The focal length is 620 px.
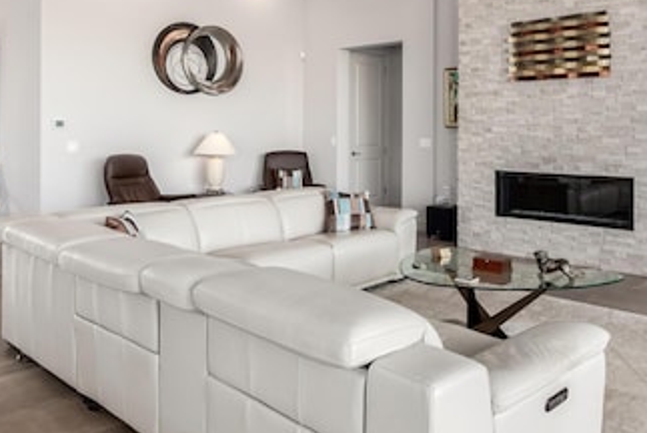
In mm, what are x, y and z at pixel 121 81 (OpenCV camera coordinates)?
(-2206, -1503, 6847)

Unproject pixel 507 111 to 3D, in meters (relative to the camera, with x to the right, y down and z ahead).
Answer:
(1.79, -1.02, 5.85)

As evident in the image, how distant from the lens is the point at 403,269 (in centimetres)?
345

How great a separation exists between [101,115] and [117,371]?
187 inches

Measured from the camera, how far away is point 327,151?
8.41 meters

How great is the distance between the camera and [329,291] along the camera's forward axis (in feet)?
6.05

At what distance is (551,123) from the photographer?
18.2 ft

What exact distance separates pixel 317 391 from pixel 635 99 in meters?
4.47

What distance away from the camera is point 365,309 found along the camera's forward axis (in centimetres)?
166

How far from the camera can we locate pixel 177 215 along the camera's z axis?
163 inches

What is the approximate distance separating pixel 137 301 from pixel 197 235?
5.83 feet

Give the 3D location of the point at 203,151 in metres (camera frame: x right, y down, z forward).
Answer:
(-1.38, -0.78, 7.30)

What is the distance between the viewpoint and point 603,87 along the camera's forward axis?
16.9 ft

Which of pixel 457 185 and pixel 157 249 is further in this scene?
pixel 457 185

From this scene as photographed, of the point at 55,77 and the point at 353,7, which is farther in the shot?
the point at 353,7

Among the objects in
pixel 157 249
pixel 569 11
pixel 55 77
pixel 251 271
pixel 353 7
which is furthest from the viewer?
pixel 353 7

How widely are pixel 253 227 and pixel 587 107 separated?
10.2 feet

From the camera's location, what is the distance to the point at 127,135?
6.97 meters

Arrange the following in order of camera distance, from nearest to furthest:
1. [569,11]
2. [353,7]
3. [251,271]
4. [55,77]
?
[251,271] < [569,11] < [55,77] < [353,7]

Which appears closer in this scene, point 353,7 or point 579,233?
point 579,233

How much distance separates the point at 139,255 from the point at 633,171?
4227 mm

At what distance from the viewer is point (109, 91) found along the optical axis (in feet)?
22.2

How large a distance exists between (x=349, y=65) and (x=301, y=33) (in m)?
0.92
